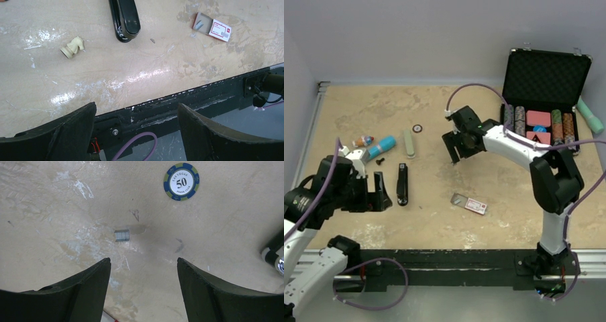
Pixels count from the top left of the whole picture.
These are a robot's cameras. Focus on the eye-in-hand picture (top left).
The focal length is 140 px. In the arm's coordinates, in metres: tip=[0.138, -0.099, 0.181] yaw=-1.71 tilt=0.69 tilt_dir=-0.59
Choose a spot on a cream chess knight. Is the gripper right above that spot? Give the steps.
Cream chess knight: at (72, 47)
Spot straight below the gripper: (111, 74)
Offset right in the image ~ -0.070 m
Offset up in the image ~ 0.059 m
Image right, in the arm's axes = (cos(yaw), sin(yaw)) = (cos(-1.71), sin(-1.71)) = (-0.139, -0.990)
Image up, in the arm's axes = (-sin(yaw), cos(yaw)) = (0.990, -0.139)
Move = offset right * image right + offset up * image up = -0.070 * (-0.139, -0.990) + 0.059 * (0.990, -0.139) = (0.068, 0.061) m
Target = tip + move = (0.138, -0.099) + (0.068, 0.061) = (0.206, -0.038) m
Distance to move = sqrt(0.068**2 + 0.061**2) = 0.091 m
Lined up (within 0.02 m)? 0.091 >= 0.02, so no
